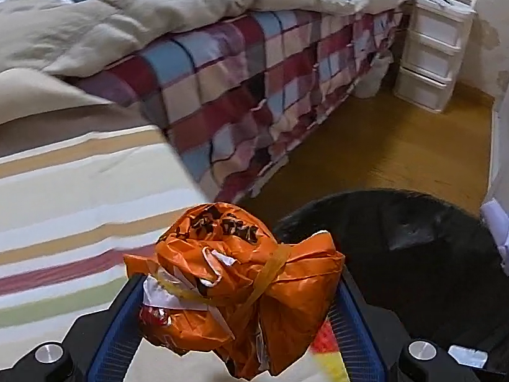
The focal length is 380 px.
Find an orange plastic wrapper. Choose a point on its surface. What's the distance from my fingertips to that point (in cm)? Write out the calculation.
Where the fingertips would meet: pixel (234, 282), depth ≈ 13.1 cm
Orange plastic wrapper: pixel (238, 294), depth ≈ 9.3 cm
Forward = object depth - fingertip depth = 9.3 - 13.1 = -3.8 cm
Right of the fingertips ≈ 0.1 cm
Down from the fingertips ≈ -0.7 cm
Straight-line distance = √(forward² + right² + down²) = √((-3.8)² + 0.1² + (-0.7)²) = 3.9 cm
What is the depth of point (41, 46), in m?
0.35
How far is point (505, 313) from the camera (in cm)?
28.3
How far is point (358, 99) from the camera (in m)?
1.68
